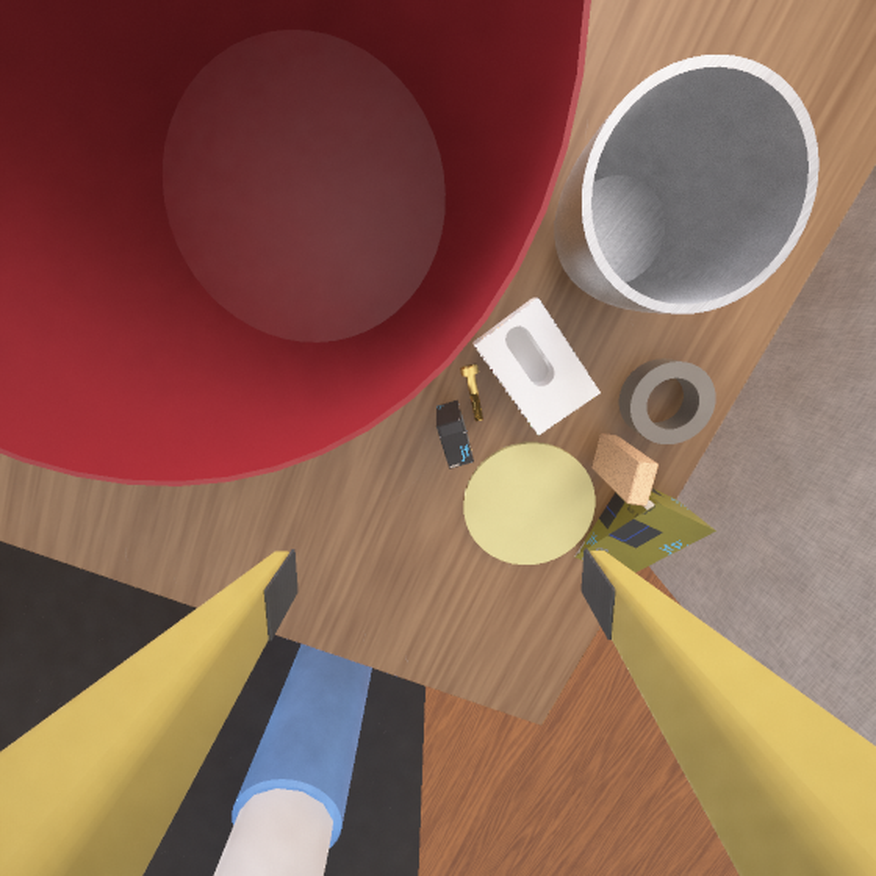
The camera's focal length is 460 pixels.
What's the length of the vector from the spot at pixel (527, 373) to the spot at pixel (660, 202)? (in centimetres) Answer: 12.1
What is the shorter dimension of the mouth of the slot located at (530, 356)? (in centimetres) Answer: 1.5
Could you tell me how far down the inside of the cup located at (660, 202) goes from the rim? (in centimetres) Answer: 9.1
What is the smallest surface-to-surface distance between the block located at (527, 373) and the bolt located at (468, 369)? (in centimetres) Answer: 0.5
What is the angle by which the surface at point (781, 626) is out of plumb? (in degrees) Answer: 0
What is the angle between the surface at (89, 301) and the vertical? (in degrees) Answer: 11
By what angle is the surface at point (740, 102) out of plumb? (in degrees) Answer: 1
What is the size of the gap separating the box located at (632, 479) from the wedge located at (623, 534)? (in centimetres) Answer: 1.3
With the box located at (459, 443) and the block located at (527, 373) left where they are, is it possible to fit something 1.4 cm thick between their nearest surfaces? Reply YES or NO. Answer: YES
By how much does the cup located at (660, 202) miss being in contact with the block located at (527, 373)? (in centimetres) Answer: 2.0
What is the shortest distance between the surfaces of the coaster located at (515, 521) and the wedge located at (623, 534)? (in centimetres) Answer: 0.5
